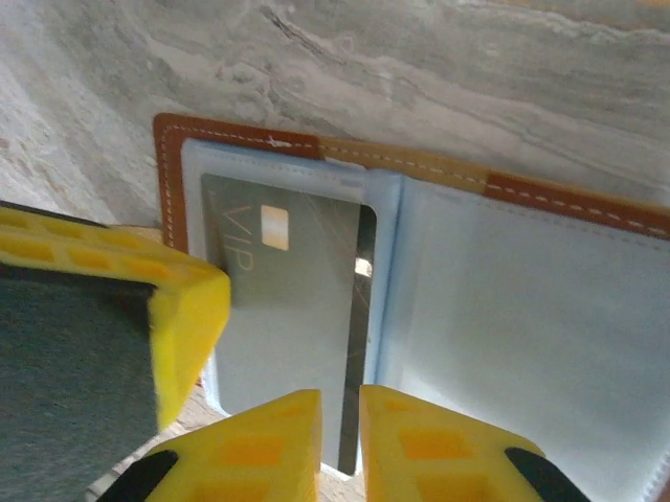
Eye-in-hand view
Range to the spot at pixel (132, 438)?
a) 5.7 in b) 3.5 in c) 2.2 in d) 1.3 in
b)

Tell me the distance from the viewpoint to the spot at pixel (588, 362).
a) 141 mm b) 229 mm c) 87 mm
c)

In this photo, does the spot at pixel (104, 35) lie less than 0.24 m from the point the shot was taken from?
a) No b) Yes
b)

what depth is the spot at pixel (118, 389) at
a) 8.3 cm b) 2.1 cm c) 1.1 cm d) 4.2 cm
a)

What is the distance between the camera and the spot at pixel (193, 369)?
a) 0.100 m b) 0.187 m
a)

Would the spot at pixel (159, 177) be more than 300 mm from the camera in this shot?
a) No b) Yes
a)

